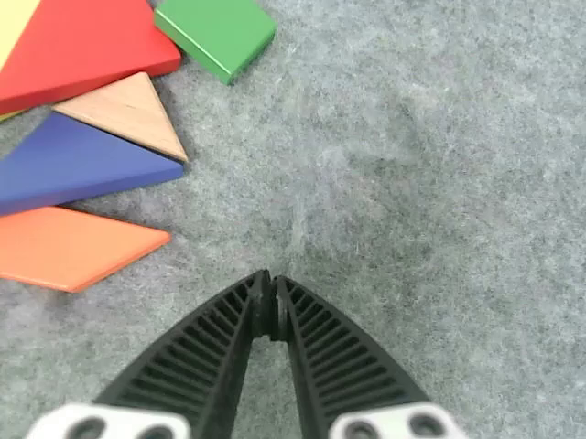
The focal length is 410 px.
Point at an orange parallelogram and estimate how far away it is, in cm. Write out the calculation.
Location: (73, 246)
Edge pixels: (71, 292), (88, 214)
Size in the image = sqrt((88 - 71)^2 + (292 - 214)^2) = 80 px
Real size ≈ 2.5 cm
Distance = focal length * real size / size in the image = 410 * 2.5 / 80 = 12.8 cm
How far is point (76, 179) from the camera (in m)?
0.134
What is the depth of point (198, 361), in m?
0.090
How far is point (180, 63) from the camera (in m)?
0.163
